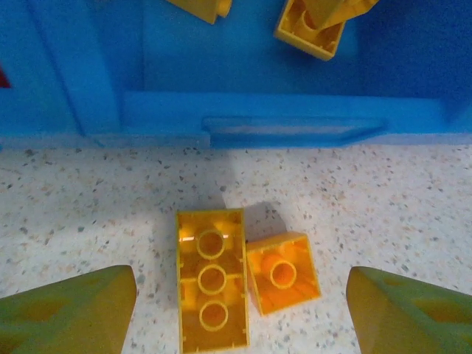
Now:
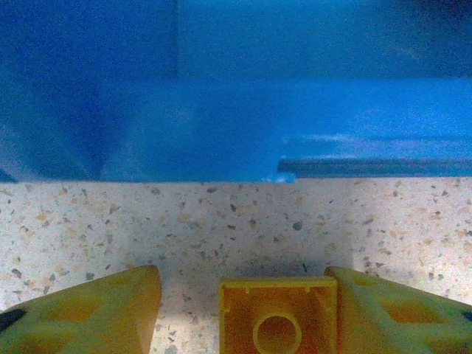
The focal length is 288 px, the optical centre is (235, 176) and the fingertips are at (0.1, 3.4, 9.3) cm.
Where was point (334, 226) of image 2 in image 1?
[245, 188]
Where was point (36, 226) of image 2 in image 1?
[40, 195]
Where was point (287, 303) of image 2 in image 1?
[215, 224]
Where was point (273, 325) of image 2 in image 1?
[208, 238]
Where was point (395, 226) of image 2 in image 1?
[282, 187]
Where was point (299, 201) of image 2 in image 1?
[224, 173]
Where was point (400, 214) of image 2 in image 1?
[284, 179]
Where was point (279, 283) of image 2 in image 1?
[211, 210]
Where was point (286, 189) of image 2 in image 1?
[215, 165]
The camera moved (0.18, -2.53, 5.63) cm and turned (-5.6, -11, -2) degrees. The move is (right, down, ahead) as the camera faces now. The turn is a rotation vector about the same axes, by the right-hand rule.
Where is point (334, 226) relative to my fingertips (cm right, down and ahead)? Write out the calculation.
Match in image 1: (245, 188)
Lens distortion: small
Corrected for the turn = (245, 188) rotated by (5.6, 11, 2) degrees = (302, 161)
Shift in y = 161 - 226 = -65 px
Pixels from centre = 161 - 176 = -15 px
Depth = (focal length * move down - pixels from centre * move ahead) / shift = (288 * (-2.53) - (-15) * 5.63) / (-65) = (-728.64 - (-84.45)) / (-65) = -644.19 / (-65) = 9.9 cm
Right of the camera = (x - centre x) * depth / focal length = (334 - 235) * 9.9 / 288 = 3.4 cm
Down from the camera = (y - centre y) * depth / focal length = (226 - 176) * 9.9 / 288 = 1.7 cm
From the fingertips = (right, down, depth) - fingertips = (3.4, 1.7, 9.9) - (0.1, 3.4, 9.3) = (3.3, -1.7, 0.6) cm
Between the fingers? maybe
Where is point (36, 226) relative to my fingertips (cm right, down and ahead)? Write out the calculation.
Match in image 1: (40, 195)
Lens distortion: small
Corrected for the turn = (40, 195) rotated by (5.6, 11, 2) degrees = (112, 161)
Shift in x = 112 - 36 = 76 px
Pixels from centre = 112 - 235 = -123 px
Depth = (focal length * move right - pixels from centre * move ahead) / shift = (288 * 0.18 - (-123) * 5.63) / 76 = (51.84 - (-692.49)) / 76 = 744.33 / 76 = 9.8 cm
Right of the camera = (x - centre x) * depth / focal length = (36 - 235) * 9.8 / 288 = -6.8 cm
Down from the camera = (y - centre y) * depth / focal length = (226 - 176) * 9.8 / 288 = 1.7 cm
From the fingertips = (right, down, depth) - fingertips = (-6.8, 1.7, 9.8) - (0.1, 3.4, 9.3) = (-6.9, -1.7, 0.5) cm
Between the fingers? no
